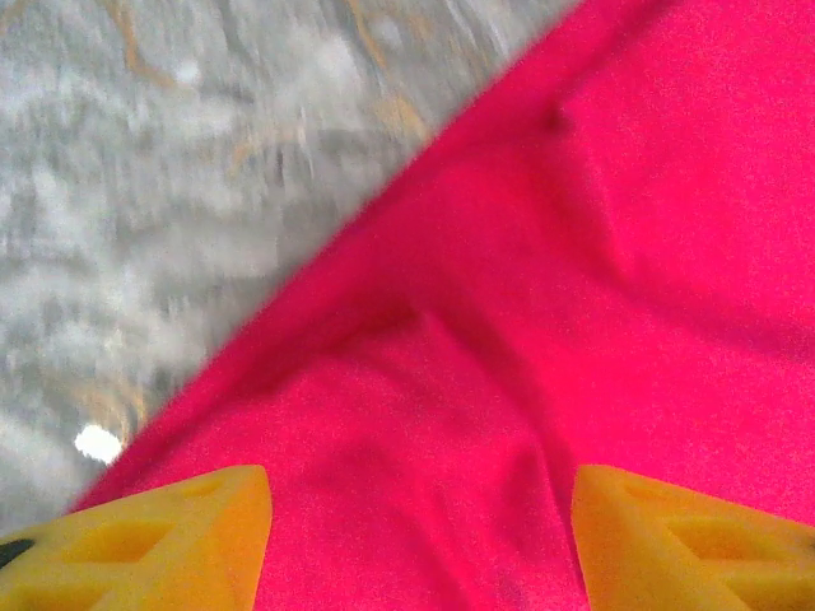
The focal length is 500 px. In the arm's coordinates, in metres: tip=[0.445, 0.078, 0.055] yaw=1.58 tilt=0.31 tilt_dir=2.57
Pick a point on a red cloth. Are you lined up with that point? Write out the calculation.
Red cloth: at (578, 287)
Going straight down, the gripper lands at: (398, 425)
Error right in the image ≈ 0.045 m
Error up in the image ≈ 0.034 m
Image right, in the arm's axes = (cos(yaw), sin(yaw)) = (cos(1.58), sin(1.58)) = (-0.009, 1.000)
Image up, in the arm's axes = (-sin(yaw), cos(yaw)) = (-1.000, -0.009)
Move = error right · image right + error up · image up = 0.045 · (-0.009, 1.000) + 0.034 · (-1.000, -0.009) = (-0.034, 0.045) m
Target = tip + move = (0.445, 0.078) + (-0.034, 0.045) = (0.411, 0.123) m
Distance to move = √((-0.034)² + 0.045²) = 0.056 m
Lined up (within 0.02 m)? 0.056 ≥ 0.02, so no
